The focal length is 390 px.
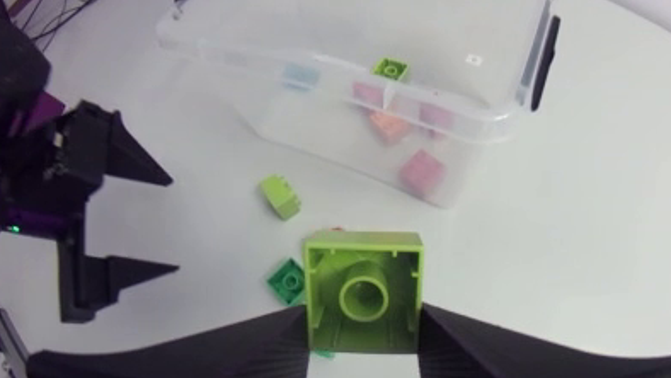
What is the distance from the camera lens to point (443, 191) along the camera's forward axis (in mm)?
328

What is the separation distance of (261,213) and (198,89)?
217 mm

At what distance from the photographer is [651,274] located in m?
0.274

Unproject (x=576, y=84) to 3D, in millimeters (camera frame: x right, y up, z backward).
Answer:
(281, 129, -383)

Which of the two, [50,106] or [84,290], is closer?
[84,290]

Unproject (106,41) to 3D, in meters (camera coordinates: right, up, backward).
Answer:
(-0.445, 0.288, -0.616)

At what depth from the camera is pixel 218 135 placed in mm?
437

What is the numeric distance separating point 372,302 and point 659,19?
66.5cm

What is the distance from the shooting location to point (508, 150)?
361mm

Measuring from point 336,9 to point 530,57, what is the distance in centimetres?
24.1

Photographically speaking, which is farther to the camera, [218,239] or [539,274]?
[218,239]

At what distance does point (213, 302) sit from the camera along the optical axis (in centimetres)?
34.8

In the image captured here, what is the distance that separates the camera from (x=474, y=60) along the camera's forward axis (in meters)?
0.349

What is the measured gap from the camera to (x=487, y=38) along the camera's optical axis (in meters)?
0.319

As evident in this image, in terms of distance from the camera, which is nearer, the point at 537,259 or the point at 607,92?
the point at 537,259

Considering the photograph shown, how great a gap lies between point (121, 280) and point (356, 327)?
20.8 cm

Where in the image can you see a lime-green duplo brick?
(361, 286)

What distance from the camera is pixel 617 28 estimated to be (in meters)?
0.415
